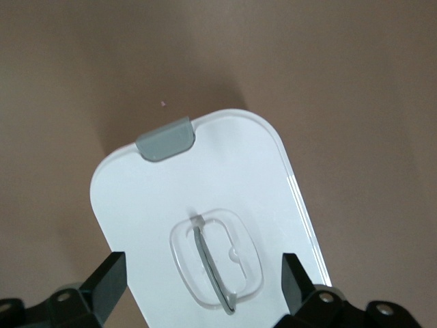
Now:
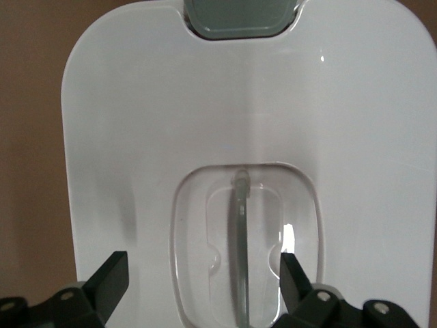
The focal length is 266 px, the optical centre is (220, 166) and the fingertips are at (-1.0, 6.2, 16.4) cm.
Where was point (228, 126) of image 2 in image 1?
[183, 199]
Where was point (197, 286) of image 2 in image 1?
[198, 282]
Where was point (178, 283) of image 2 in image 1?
[188, 284]
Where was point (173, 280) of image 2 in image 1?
[184, 283]
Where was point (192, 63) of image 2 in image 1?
[153, 175]
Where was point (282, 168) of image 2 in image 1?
[218, 210]
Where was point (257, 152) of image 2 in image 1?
[202, 207]
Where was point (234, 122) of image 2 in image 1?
[185, 196]
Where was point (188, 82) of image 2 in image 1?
[155, 184]
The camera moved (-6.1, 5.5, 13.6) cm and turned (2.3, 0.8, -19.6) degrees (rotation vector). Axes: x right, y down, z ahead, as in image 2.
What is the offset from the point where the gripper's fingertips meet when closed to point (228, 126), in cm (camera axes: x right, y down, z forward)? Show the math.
In image 1: (183, 199)
Lens distortion: small
With the camera's turn undone = (183, 199) rotated by (-2.3, -0.8, 19.6) degrees = (168, 195)
Parallax in y = 195 - 126 = 69 px
Pixels from centre = 195 - 166 = 29 px
Depth = (focal length * move down - pixels from centre * move ahead) / parallax = (266 * 5.5 - 29 * 13.6) / 69 = (1463 - 394.4) / 69 = 1068.6 / 69 = 15.5 cm
Right of the camera = (x - centre x) * depth / focal length = (228 - 220) * 15.5 / 266 = 0.5 cm
Down from the camera = (y - centre y) * depth / focal length = (126 - 166) * 15.5 / 266 = -2.3 cm
Offset = (right, down, depth) - fingertips = (0.5, -2.3, 15.5) - (-1.0, 6.2, 16.4) = (1.5, -8.5, -0.9) cm
Between the fingers? no
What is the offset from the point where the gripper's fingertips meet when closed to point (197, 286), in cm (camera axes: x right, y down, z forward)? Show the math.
In image 1: (198, 282)
Lens distortion: small
With the camera's turn undone = (198, 282) rotated by (-2.3, -0.8, 19.6) degrees = (154, 280)
Parallax in x = 154 - 197 = -43 px
Pixels from centre = 154 - 220 = -66 px
Depth = (focal length * move right - pixels from centre * move ahead) / parallax = (266 * (-6.1) - (-66) * 13.6) / (-43) = (-1622.6 - (-897.6)) / (-43) = -725 / (-43) = 16.9 cm
Right of the camera = (x - centre x) * depth / focal length = (197 - 220) * 16.9 / 266 = -1.5 cm
Down from the camera = (y - centre y) * depth / focal length = (286 - 166) * 16.9 / 266 = 7.6 cm
Offset = (right, down, depth) - fingertips = (-1.5, 7.6, 16.9) - (-1.0, 6.2, 16.4) = (-0.5, 1.4, 0.5) cm
Between the fingers? maybe
